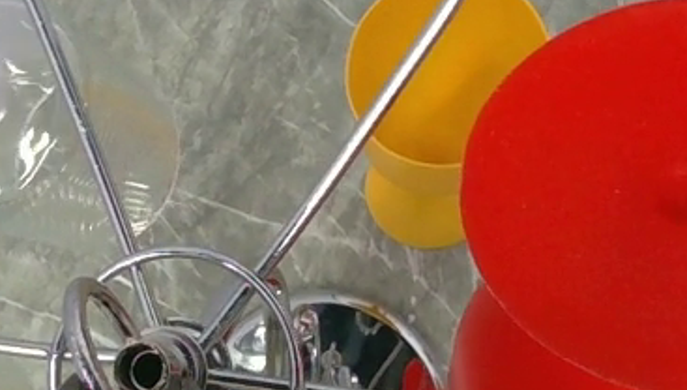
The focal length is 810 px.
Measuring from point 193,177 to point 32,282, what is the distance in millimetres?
128

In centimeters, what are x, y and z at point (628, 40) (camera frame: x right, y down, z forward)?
(5.0, -2.7, 16.6)

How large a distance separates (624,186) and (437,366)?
336 mm

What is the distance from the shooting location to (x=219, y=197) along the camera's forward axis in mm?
515

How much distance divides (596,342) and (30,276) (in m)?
0.437

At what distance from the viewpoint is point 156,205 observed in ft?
1.677

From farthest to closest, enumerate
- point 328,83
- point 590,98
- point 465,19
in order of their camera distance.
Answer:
point 328,83 → point 465,19 → point 590,98

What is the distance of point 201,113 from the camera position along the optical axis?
0.533m

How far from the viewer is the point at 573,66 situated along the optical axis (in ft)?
0.545

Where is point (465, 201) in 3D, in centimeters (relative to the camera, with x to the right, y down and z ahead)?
(2.1, 0.2, 15.8)

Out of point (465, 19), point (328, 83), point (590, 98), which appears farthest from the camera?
point (328, 83)

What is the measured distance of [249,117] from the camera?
53.0cm

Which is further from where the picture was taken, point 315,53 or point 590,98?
point 315,53

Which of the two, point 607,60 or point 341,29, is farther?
point 341,29

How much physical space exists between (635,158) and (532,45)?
0.219m

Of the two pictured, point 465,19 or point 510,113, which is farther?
point 465,19

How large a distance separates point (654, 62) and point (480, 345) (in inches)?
4.07

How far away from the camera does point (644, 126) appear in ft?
0.530

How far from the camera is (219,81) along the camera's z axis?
1.765 ft

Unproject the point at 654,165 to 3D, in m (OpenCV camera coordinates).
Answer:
(0.053, -0.004, 0.159)

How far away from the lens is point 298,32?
1.785 ft

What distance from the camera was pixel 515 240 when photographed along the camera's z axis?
0.509 ft
